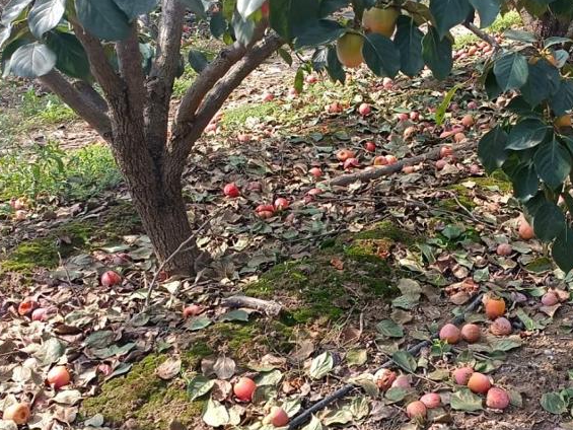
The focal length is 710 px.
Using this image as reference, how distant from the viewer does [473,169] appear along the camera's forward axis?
4032 mm

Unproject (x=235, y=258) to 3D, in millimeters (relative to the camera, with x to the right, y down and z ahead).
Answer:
(-224, 204, 3409)

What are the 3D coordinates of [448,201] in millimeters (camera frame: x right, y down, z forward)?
(855, -76, 3690)

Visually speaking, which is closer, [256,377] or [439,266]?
[256,377]

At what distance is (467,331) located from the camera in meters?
2.72

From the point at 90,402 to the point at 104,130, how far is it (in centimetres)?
113

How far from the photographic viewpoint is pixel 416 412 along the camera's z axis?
93.9 inches

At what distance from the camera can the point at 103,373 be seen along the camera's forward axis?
2.79 meters

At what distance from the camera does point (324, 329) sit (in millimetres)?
2828

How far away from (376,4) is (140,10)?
1.80ft

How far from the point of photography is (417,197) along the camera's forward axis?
3755 millimetres

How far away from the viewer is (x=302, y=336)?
9.21ft

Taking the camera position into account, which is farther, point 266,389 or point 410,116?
point 410,116

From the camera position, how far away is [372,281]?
305 centimetres

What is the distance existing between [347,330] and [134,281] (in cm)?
109

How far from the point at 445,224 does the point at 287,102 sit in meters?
2.52

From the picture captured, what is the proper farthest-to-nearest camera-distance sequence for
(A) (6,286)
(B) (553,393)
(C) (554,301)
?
1. (A) (6,286)
2. (C) (554,301)
3. (B) (553,393)

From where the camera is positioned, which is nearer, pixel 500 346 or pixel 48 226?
pixel 500 346

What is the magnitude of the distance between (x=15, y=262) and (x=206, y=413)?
1492 millimetres

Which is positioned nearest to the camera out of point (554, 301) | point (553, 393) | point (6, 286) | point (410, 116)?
point (553, 393)

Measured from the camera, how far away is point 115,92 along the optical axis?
2992 mm

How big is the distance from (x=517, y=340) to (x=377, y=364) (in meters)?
0.57

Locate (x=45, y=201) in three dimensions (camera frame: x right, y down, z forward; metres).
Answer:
(-1.29, -0.06, 4.25)
